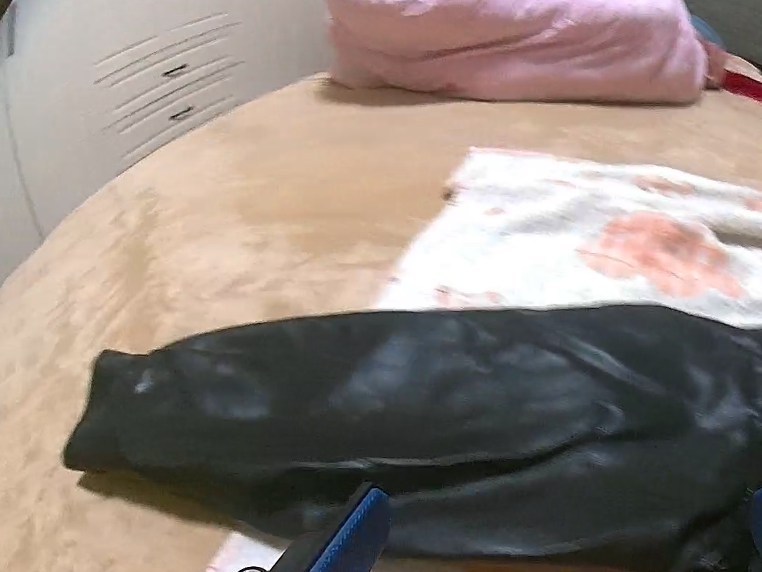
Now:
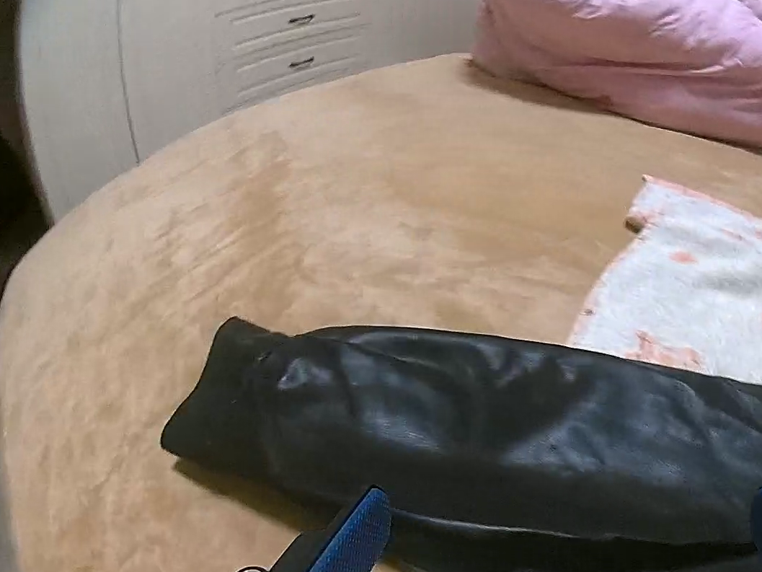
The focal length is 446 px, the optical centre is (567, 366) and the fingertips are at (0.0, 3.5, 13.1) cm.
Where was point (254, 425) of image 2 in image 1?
[120, 428]
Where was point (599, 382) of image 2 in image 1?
[383, 335]
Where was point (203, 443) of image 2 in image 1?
[91, 453]
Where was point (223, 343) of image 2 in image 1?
[98, 372]
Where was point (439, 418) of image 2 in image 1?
[251, 393]
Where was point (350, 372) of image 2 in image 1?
[184, 370]
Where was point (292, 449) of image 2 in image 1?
[148, 441]
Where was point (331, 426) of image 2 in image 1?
[176, 418]
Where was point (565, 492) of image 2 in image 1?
[356, 435]
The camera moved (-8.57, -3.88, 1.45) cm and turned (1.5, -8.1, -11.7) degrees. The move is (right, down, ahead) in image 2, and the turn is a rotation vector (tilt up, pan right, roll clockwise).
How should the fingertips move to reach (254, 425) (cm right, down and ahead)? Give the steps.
Same point in image 1: (120, 428)
Lens distortion: too large to triangulate
Depth ≈ 17.5 cm
Right of the camera ≈ -15.1 cm
Down from the camera ≈ 2.8 cm
Offset = (right, down, depth) − fingertips = (-15.1, 2.8, 17.5) − (0.0, 3.5, 13.1) = (-15.1, -0.7, 4.4) cm
Between the fingers? no
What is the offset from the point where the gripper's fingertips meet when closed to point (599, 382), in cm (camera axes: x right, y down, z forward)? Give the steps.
Same point in image 1: (383, 335)
Lens distortion: too large to triangulate
Depth ≈ 24.4 cm
Right of the camera = (x − centre x) × depth ÷ focal length = (599 − 567) × 24.4 ÷ 446 = 1.8 cm
Down from the camera = (y − centre y) × depth ÷ focal length = (382 − 366) × 24.4 ÷ 446 = 0.9 cm
Offset = (right, down, depth) − fingertips = (1.8, 0.9, 24.4) − (0.0, 3.5, 13.1) = (1.8, -2.6, 11.3) cm
Between the fingers? no
